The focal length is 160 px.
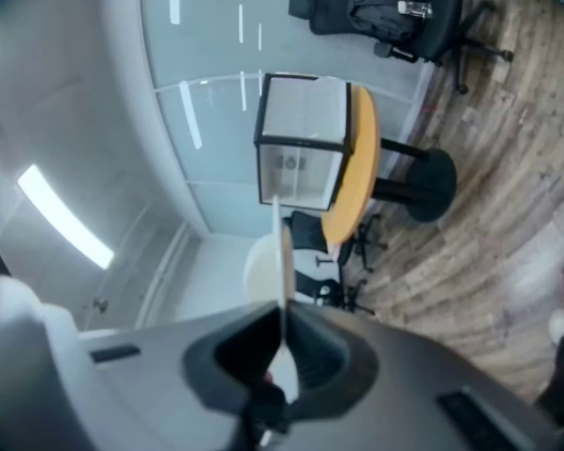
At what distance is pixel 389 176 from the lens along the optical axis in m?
1.427

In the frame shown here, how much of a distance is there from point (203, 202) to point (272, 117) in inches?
71.34

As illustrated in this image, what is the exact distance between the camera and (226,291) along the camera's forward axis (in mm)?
2167

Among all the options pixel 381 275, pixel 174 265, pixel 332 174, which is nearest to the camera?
pixel 332 174

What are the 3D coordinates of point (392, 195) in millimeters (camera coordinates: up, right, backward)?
(247, 900, -1148)

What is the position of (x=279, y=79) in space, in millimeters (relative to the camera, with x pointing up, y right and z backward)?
(728, -14, -639)

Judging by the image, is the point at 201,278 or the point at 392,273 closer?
the point at 392,273

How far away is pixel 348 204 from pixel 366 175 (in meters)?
0.196

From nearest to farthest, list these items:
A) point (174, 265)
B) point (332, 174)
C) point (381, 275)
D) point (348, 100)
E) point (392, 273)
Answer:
point (348, 100), point (332, 174), point (392, 273), point (381, 275), point (174, 265)

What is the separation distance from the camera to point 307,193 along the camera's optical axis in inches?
41.77

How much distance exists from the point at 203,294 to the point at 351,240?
84.78 inches

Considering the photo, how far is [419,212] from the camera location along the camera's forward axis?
1019 millimetres

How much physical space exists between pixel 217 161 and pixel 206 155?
134mm

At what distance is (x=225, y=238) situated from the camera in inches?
106.75

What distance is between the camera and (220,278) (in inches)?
90.12

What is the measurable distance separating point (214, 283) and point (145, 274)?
122.9cm

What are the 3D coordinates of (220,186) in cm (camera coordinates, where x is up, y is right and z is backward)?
(47.5, -74.8, -185.8)

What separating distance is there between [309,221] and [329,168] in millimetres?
1020

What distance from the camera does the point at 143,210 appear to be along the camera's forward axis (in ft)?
6.055

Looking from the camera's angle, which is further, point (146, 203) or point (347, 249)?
point (146, 203)

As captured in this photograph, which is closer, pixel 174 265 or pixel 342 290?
pixel 342 290

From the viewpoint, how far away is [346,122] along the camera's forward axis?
64.1 cm

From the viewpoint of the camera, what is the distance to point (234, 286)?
219.8 centimetres
